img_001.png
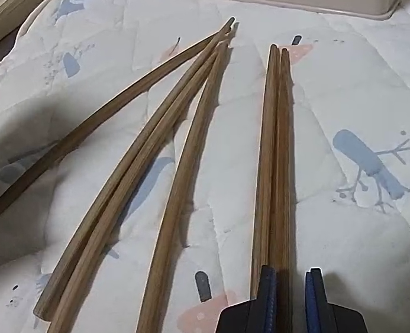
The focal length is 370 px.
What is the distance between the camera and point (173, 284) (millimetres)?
141
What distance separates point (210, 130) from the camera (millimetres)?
197
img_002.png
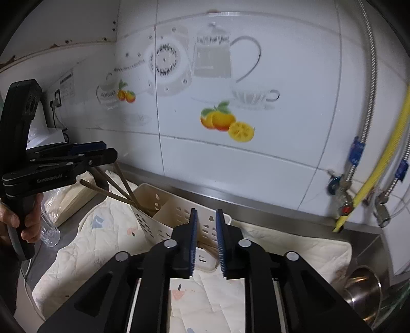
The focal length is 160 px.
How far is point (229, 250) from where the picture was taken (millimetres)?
81
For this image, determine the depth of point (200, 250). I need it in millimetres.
244
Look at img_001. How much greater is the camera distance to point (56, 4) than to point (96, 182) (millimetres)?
206
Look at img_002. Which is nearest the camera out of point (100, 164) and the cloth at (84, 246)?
point (100, 164)
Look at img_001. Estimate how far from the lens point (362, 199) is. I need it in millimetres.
147
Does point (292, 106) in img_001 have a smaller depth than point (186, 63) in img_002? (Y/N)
Y
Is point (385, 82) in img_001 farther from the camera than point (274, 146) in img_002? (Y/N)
N
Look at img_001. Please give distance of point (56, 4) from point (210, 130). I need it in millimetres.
336
